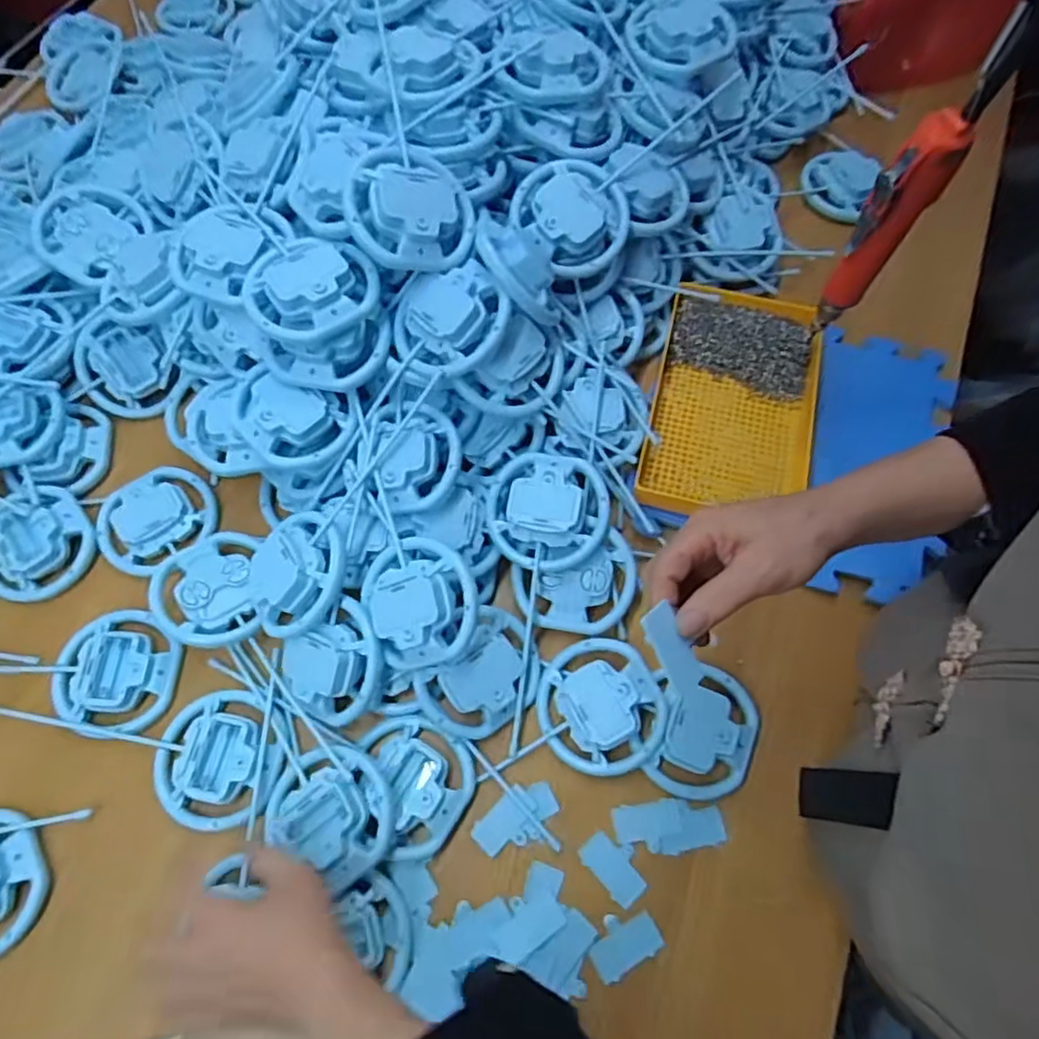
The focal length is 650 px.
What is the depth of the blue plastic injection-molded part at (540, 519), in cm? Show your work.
Edge pixels: (488, 512), (610, 512)
Actual size parallel to the image plane ≈ 10.4 cm
Size in pixels = 610 - 488 = 122 px
Depth = focal length × actual size / size in pixels = 650 × 10.4 / 122 = 55.4 cm
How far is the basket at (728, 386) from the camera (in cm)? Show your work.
Edge pixels: (727, 290), (687, 515)
Actual size parallel to the image plane ≈ 22.0 cm
Size in pixels = √((727 - 687)² + (515 - 290)²) = 229 px
Depth = focal length × actual size / size in pixels = 650 × 22.0 / 229 = 62.4 cm
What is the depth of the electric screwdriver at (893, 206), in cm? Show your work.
Edge pixels: (971, 121), (814, 326)
Actual size parallel to the image plane ≈ 20.3 cm
Size in pixels = √((971 - 814)² + (326 - 121)²) = 258 px
Depth = focal length × actual size / size in pixels = 650 × 20.3 / 258 = 51.1 cm
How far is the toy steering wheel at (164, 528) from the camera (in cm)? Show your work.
Edge pixels: (101, 554), (207, 482)
Actual size parallel to the image plane ≈ 11.6 cm
Size in pixels = √((207 - 101)² + (554 - 482)²) = 128 px
Depth = focal length × actual size / size in pixels = 650 × 11.6 / 128 = 58.9 cm
